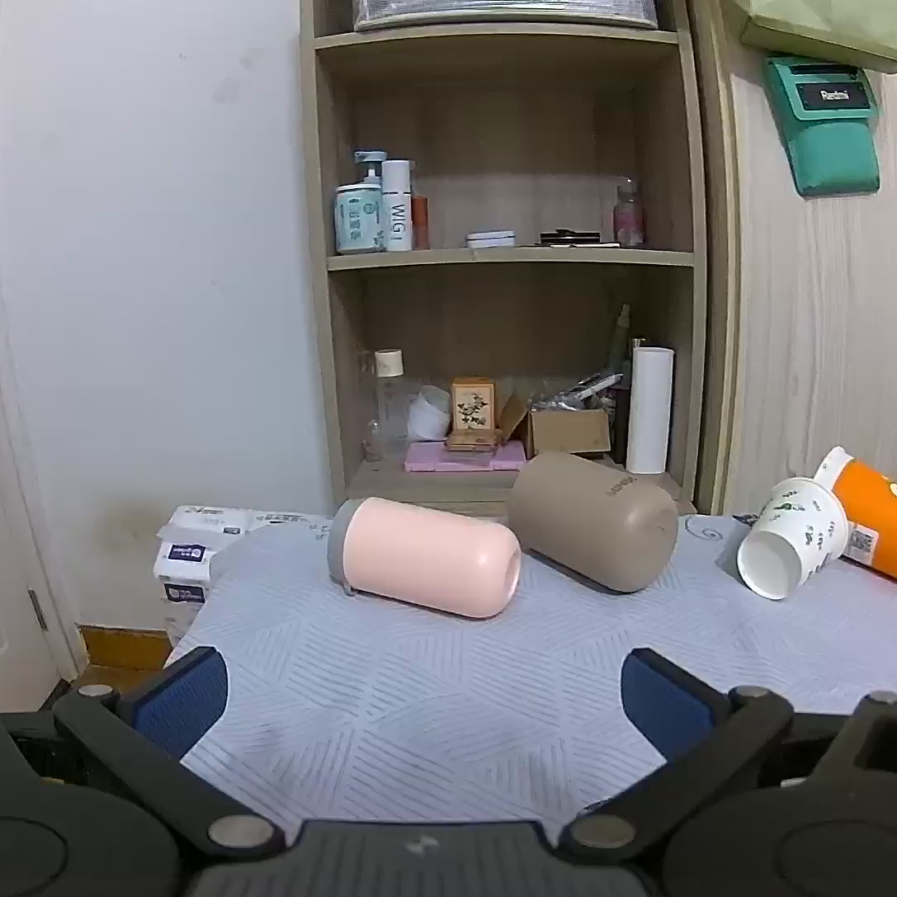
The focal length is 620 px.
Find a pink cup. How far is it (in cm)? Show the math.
Pixel: (427, 559)
Endpoints: (413, 605), (433, 509)
Size in the image = √((433 - 413)² + (605 - 509)²) = 98 px
Real size ≈ 6.2 cm
Distance = focal length · real size / size in the image = 620 · 6.2 / 98 = 39.2 cm
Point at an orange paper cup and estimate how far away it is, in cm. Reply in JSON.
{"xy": [894, 529], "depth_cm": 36.3}
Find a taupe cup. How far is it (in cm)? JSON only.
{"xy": [592, 521], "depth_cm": 38.7}
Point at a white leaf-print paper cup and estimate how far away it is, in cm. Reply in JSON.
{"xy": [792, 539], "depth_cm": 35.6}
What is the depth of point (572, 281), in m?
0.957
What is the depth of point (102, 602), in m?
1.413
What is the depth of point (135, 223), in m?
1.046
